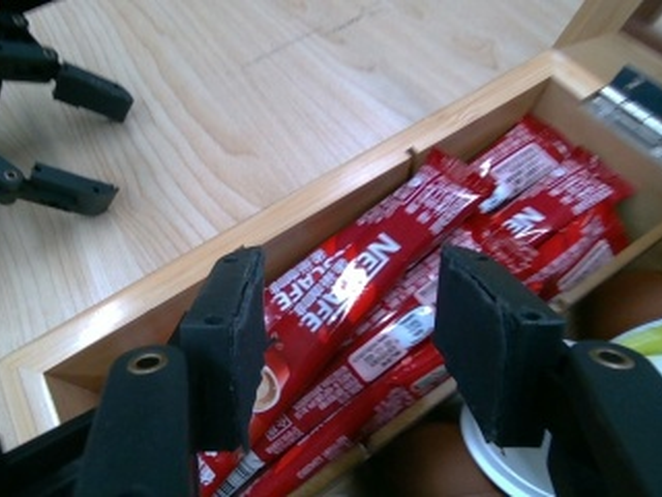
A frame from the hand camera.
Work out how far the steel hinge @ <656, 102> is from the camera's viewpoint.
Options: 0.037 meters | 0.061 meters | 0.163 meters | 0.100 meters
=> 0.163 meters
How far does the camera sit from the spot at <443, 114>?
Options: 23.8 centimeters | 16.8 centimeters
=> 16.8 centimeters
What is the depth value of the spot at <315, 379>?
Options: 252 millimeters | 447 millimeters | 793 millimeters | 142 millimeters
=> 142 millimeters
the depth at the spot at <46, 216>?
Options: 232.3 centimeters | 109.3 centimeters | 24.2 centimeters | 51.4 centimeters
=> 24.2 centimeters
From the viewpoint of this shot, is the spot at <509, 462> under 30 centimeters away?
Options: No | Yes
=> Yes
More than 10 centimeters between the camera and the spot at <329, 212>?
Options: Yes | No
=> Yes
